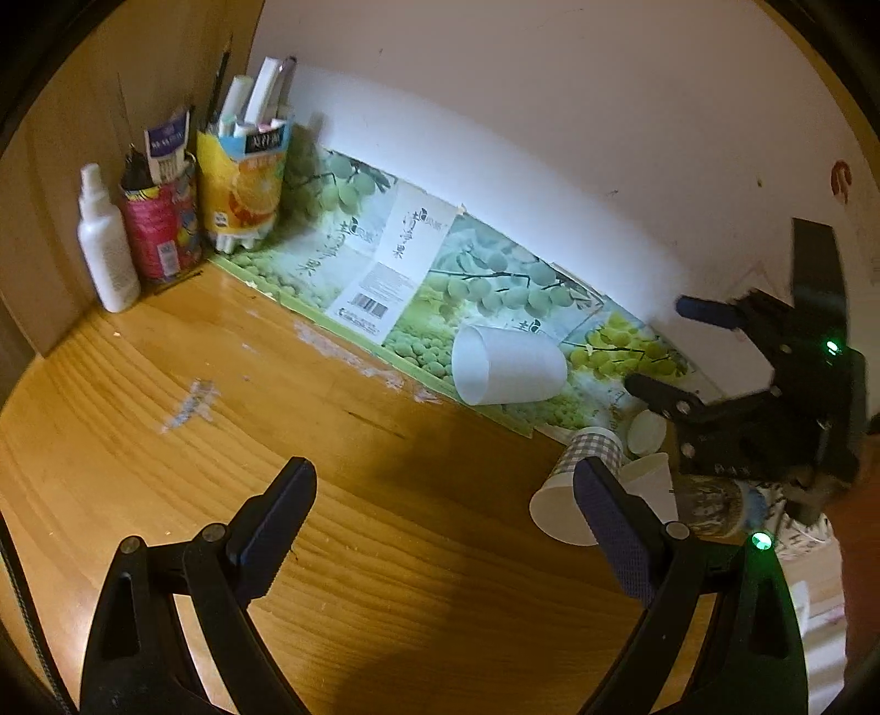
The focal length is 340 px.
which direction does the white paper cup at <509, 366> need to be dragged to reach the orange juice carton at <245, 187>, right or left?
left
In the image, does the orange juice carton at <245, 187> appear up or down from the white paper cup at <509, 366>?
up
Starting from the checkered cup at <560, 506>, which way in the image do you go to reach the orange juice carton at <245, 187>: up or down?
up
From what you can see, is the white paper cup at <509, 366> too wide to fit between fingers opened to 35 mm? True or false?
true
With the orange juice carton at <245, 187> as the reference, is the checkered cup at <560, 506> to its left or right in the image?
right
